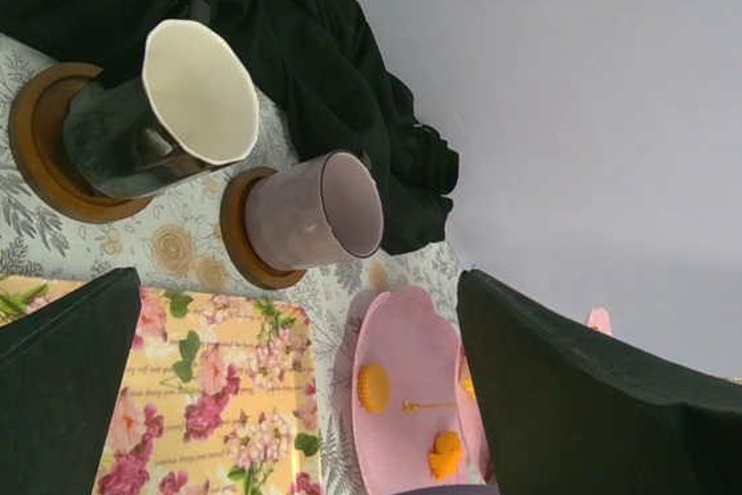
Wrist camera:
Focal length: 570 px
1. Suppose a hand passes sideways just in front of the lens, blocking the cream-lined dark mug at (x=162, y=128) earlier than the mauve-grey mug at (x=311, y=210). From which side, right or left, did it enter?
left
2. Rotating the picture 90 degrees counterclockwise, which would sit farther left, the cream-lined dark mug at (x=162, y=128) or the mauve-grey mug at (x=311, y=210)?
the cream-lined dark mug
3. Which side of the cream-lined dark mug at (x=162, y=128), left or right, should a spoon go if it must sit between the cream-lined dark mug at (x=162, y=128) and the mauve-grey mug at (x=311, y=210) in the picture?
right
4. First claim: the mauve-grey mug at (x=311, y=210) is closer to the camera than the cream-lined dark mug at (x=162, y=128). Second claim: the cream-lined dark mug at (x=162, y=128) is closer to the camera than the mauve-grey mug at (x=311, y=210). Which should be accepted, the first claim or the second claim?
the second claim
